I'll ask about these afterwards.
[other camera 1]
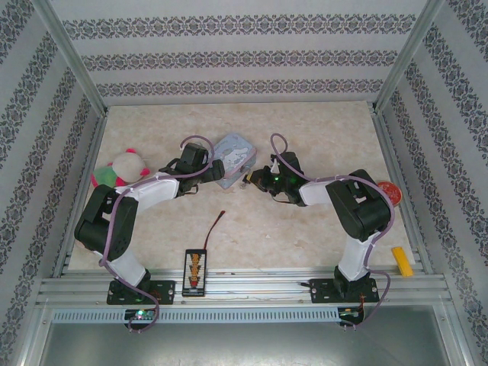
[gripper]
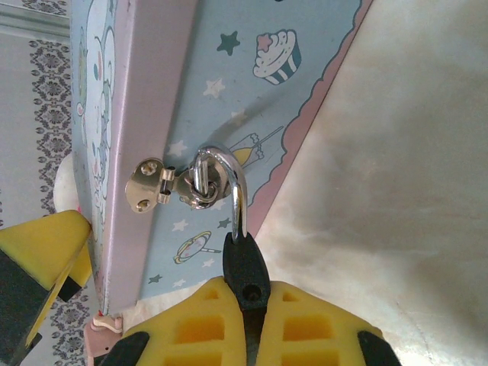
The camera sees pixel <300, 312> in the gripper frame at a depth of 7 centimetres.
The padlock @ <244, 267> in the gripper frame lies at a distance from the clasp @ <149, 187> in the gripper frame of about 4 centimetres.
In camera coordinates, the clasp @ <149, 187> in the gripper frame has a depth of 10 centimetres.
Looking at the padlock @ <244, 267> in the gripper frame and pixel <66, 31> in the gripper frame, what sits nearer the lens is the padlock @ <244, 267> in the gripper frame.
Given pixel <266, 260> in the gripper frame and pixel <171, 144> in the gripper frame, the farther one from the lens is pixel <266, 260> in the gripper frame.
